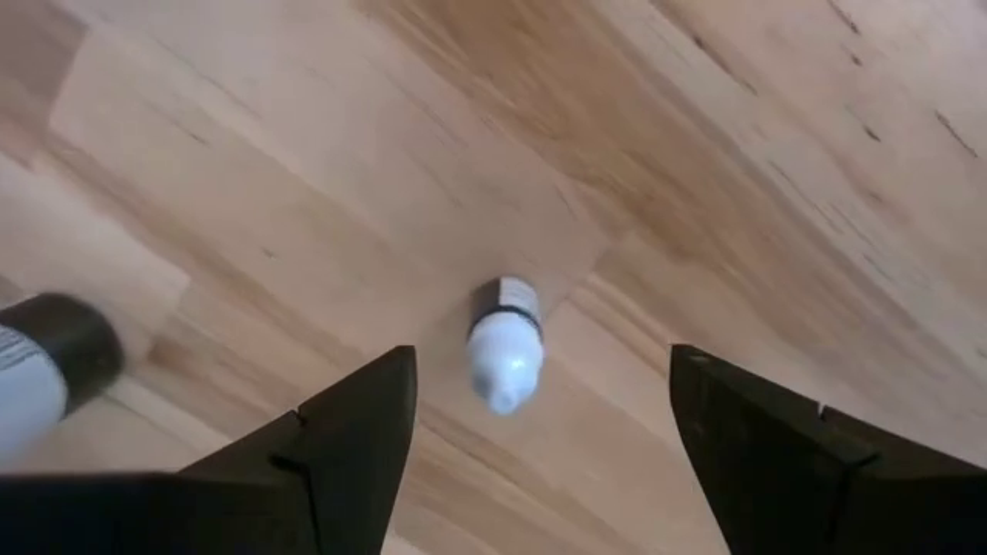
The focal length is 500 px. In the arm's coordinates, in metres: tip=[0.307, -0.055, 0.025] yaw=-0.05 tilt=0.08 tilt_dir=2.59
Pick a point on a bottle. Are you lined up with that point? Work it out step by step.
Bottle: at (505, 347)
Going straight down, the gripper lands at: (547, 358)
Gap right in the picture ≈ -0.010 m
Gap up in the picture ≈ 0.003 m
Picture right, in the arm's axes = (cos(yaw), sin(yaw)) = (cos(-0.05), sin(-0.05)) = (0.999, -0.050)
Picture up, in the arm's axes = (-sin(yaw), cos(yaw)) = (0.050, 0.999)
Move = gap right * picture right + gap up * picture up = -0.010 * (0.999, -0.050) + 0.003 * (0.050, 0.999) = (-0.010, 0.003) m
New position = tip + move = (0.307, -0.055) + (-0.010, 0.003) = (0.297, -0.052) m
Length of the move = sqrt((-0.010)^2 + 0.003^2) = 0.010 m
Lined up (within 0.02 m)? 0.010 < 0.02, so yes
